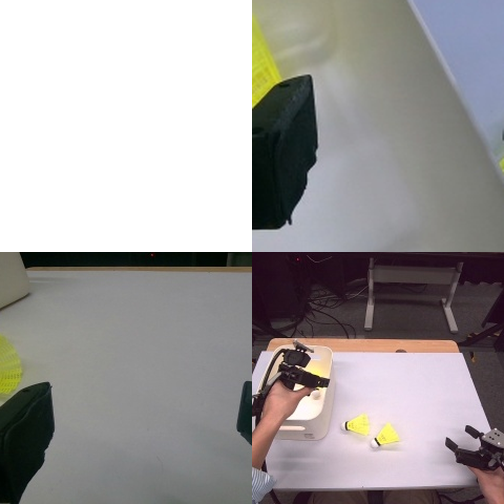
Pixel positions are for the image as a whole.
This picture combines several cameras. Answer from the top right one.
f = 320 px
> The point at (300, 6) — depth, in inches? Roughly is fine. Tell me briefly.
10 in.
> Say the depth of the point at (458, 139). I need it in inches. Roughly is fine. Tell me briefly.
Around 5 in.
> need distance the point at (443, 215) to the point at (351, 43)
I need it in inches. Roughly is fine. Tell me briefly.
approx 6 in
> Range to the point at (407, 11), in inches? Roughly is fine. Answer in a sentence.
It's about 5 in away.
> Please tell me the depth of the point at (351, 43) as seen from the camera. I need it in inches. Roughly is fine. Tell me briefly.
9 in.
> Find the distance between the point at (266, 72) and the camera. I need it in inches. Roughly is fine. Tell me briefly.
Maybe 9 in.
